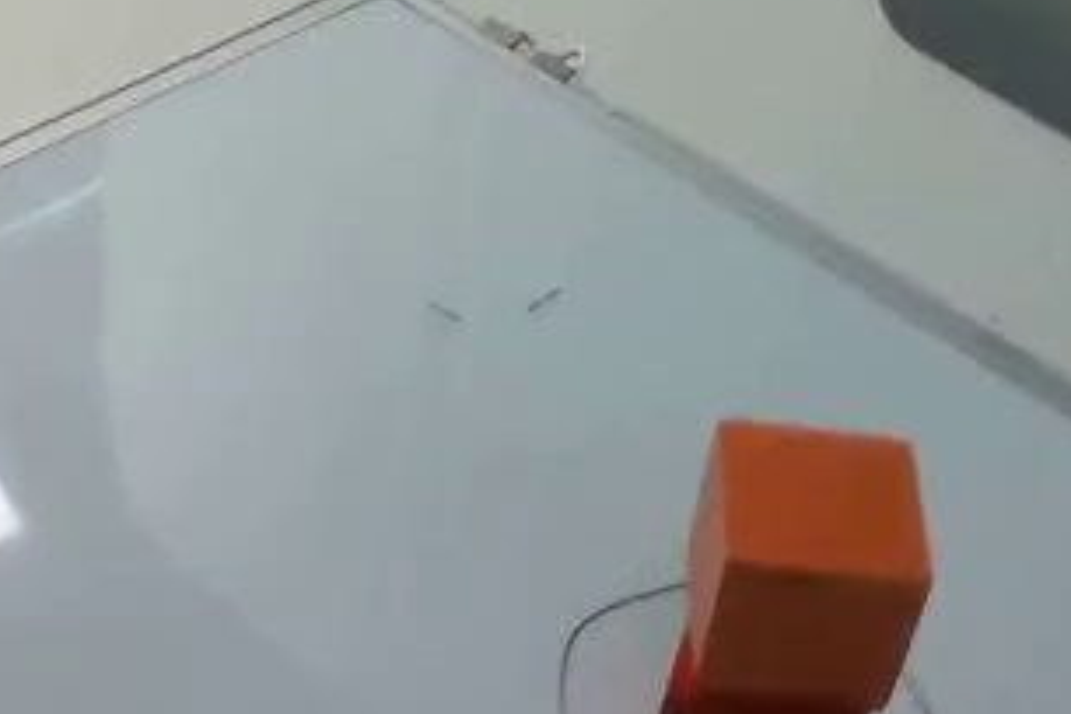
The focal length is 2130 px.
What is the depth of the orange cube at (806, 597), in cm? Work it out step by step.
Physical size ~ 6.4 cm
Endpoints: (796, 698), (823, 433)
Apparent size = sqrt((823 - 796)**2 + (698 - 433)**2) = 266 px
Depth = focal length * physical size / apparent size = 2130 * 6.4 / 266 = 51.2 cm
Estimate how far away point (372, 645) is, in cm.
58.4
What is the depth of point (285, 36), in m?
0.797
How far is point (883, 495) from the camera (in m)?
0.506
